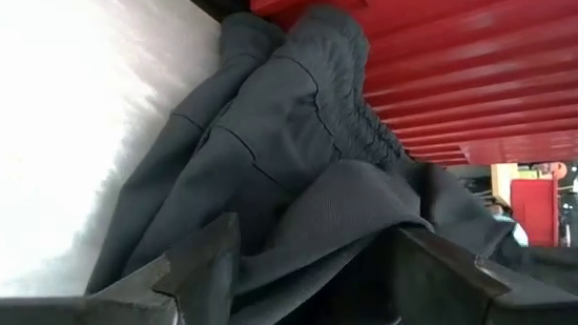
**At what distance from the camera does pixel (x=206, y=249) appear?**
7.7 centimetres

**Pixel (x=413, y=267) is how far from the camera?**
8.3 centimetres

**Is pixel (x=425, y=320) less than 3 centimetres away from where the picture was taken? True or false?**
False

**Let me check the distance from pixel (x=425, y=320) to pixel (x=324, y=17).**
13.8 centimetres

**Estimate the camera's range to pixel (x=324, y=17).**
16.6 centimetres

**Length of the straight line joining pixel (x=454, y=269) and pixel (x=413, y=267)?**
1.6 centimetres

**I need to know: is pixel (x=454, y=269) over 11 centimetres from the camera? True or false?**
False

